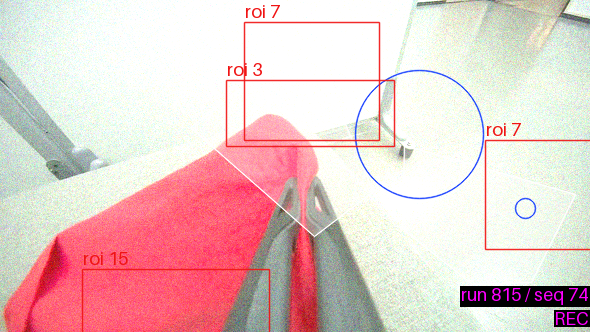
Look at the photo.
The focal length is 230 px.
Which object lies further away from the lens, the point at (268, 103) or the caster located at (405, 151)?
The caster located at (405, 151)
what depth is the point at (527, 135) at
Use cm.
Approx. 89.9 cm
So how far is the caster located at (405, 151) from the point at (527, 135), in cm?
Approx. 52.6 cm
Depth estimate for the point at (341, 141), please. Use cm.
Approx. 99.2 cm
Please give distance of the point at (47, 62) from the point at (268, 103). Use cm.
Approx. 50.0 cm
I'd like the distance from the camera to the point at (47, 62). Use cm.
Approx. 42.7 cm
